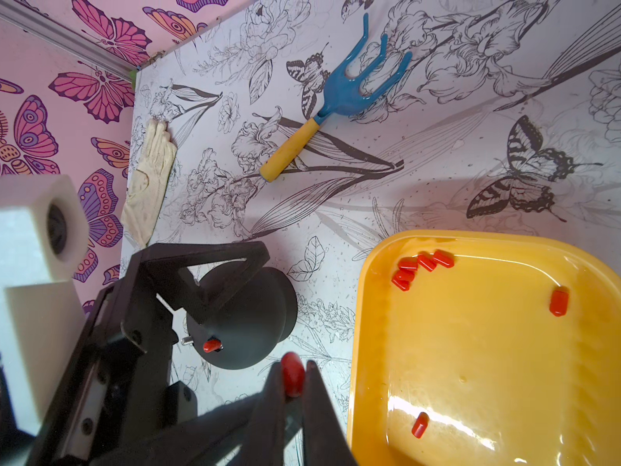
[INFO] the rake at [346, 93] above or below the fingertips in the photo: Above.
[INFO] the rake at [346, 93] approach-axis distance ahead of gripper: 29.3 cm.
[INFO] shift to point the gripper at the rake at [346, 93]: 6.4 cm to the right; 8.2 cm up.
